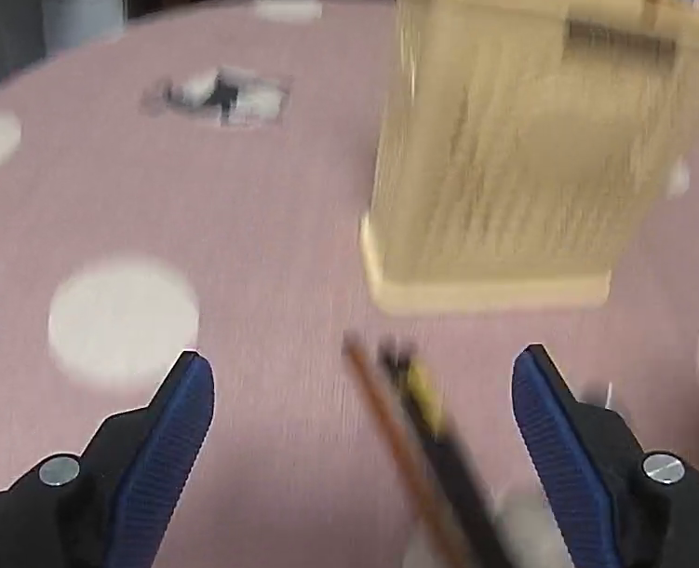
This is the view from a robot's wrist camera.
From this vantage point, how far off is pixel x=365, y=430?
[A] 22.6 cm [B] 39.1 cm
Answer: A
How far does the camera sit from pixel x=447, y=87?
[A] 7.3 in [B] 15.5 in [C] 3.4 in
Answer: A
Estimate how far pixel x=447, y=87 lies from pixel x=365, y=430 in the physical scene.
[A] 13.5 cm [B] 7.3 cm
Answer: A
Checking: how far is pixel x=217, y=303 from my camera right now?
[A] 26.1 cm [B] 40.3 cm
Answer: A
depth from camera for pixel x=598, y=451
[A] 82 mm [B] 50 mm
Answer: A
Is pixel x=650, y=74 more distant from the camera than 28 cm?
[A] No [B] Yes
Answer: A
